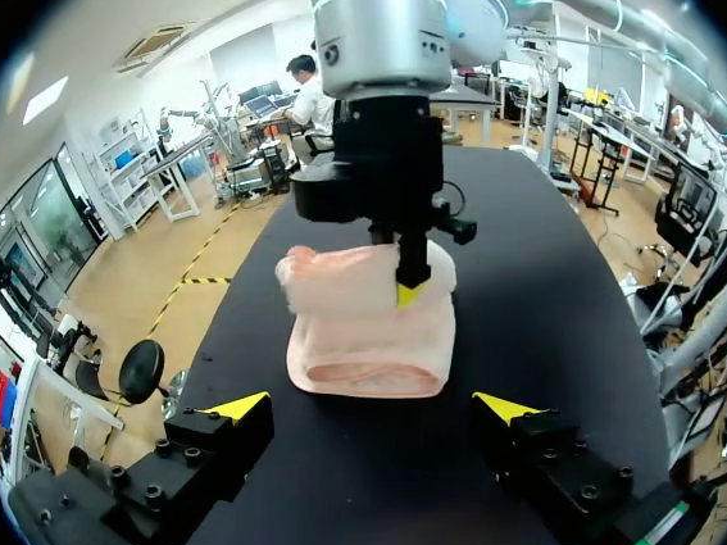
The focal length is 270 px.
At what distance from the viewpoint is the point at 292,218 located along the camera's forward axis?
0.567 meters

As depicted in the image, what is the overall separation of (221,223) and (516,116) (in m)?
4.393

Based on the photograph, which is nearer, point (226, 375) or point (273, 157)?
point (226, 375)

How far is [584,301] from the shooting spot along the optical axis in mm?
309

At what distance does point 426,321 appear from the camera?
0.880ft

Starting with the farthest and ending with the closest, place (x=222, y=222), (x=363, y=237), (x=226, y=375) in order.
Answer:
(x=222, y=222) → (x=363, y=237) → (x=226, y=375)

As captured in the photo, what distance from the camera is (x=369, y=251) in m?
0.239

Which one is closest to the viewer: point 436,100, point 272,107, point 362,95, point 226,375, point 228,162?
point 362,95

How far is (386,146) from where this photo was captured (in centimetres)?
17.2

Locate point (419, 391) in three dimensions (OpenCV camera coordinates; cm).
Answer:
(5.9, 12.4, 26.0)

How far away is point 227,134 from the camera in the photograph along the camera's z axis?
7.285 ft

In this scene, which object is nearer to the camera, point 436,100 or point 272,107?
point 436,100

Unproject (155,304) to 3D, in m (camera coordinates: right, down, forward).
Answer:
(-1.547, 0.201, 1.579)

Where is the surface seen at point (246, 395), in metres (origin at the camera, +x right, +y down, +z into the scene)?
(-0.148, 0.151, 0.293)

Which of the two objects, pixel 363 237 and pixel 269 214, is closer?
pixel 363 237

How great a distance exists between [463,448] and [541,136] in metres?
4.134

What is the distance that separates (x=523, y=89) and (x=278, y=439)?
4215 millimetres

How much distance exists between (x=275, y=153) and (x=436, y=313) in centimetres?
248.4

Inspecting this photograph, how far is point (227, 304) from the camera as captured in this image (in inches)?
16.21

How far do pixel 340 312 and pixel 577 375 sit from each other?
29.7 cm

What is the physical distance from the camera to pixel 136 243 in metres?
2.429

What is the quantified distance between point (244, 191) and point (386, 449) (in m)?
2.591

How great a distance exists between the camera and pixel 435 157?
0.189m
